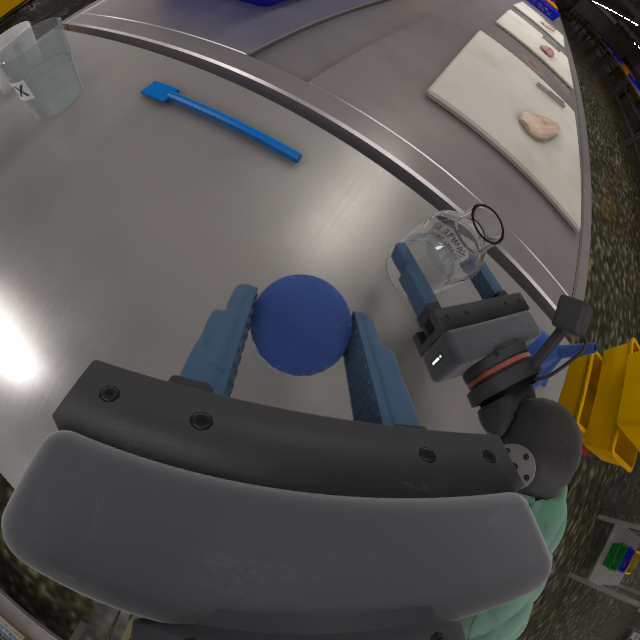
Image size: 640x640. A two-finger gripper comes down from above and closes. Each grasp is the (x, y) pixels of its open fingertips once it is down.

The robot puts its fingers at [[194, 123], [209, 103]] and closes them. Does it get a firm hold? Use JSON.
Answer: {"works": true}

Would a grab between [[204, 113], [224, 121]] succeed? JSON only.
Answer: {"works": false, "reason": "too_narrow"}

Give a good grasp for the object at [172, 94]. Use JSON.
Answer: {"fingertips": [[205, 124], [222, 110]]}

